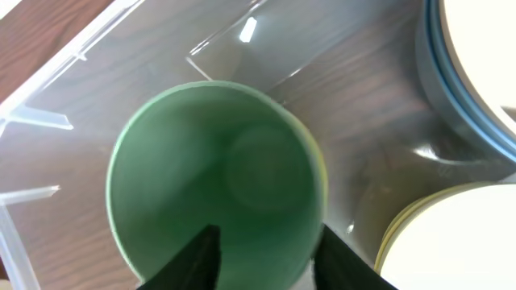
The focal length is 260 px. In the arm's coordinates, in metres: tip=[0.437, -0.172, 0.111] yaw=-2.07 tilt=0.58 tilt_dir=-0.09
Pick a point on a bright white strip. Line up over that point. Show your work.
Bright white strip: pixel (246, 35)
Spot straight below the gripper: (294, 197)
Error right in the image ~ -0.041 m
Error up in the image ~ 0.137 m
Image right, in the arm's axes = (cos(yaw), sin(yaw)) = (cos(-2.07), sin(-2.07)) = (-0.479, -0.878)
Image up, in the arm's axes = (-sin(yaw), cos(yaw)) = (0.878, -0.479)
Move = error right * image right + error up * image up = -0.041 * (-0.479, -0.878) + 0.137 * (0.878, -0.479) = (0.140, -0.030) m
Goal = tip + move = (0.437, -0.172) + (0.140, -0.030) = (0.577, -0.202) m
Distance to move = sqrt(0.140**2 + (-0.030)**2) = 0.143 m
Lined up before moving (within 0.02 m)? 0.143 >= 0.02, so no
